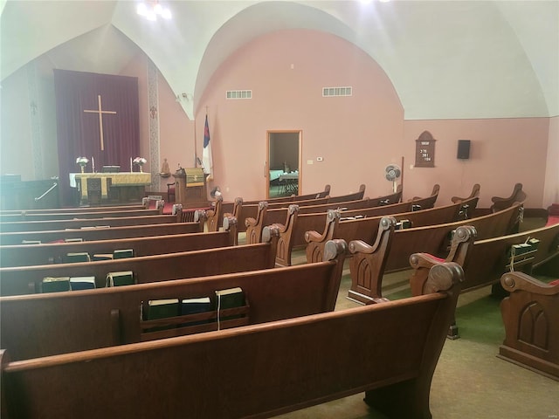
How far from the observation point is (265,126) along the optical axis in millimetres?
9703

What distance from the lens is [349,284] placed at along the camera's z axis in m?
3.97

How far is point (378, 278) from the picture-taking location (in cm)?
327

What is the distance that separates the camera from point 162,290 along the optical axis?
183 cm

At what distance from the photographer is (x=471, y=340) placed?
275cm

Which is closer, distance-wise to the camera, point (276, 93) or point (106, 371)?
point (106, 371)

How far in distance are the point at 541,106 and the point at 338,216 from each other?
20.6 feet

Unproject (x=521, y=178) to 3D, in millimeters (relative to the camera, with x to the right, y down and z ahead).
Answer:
(4817, -619, 7879)

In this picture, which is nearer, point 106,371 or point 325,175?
point 106,371

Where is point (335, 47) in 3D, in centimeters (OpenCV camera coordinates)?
(127, -367, 894)

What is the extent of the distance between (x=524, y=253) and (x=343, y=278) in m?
1.71

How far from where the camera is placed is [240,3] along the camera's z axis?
8.16m

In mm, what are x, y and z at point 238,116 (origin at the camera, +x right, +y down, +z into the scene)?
(-1015, -2324, 9867)

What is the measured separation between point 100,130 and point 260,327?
400 inches

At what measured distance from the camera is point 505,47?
22.5ft

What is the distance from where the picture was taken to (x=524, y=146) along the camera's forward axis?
7801 mm

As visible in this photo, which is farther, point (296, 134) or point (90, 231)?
point (296, 134)

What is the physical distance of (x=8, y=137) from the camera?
9.05 meters

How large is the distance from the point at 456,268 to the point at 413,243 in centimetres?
201

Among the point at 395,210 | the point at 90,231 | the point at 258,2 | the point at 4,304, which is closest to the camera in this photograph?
the point at 4,304

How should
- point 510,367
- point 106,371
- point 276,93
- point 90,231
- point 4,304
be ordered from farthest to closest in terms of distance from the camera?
1. point 276,93
2. point 90,231
3. point 510,367
4. point 4,304
5. point 106,371

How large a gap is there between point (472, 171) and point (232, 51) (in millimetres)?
6154

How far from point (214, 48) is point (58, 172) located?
4.91 metres
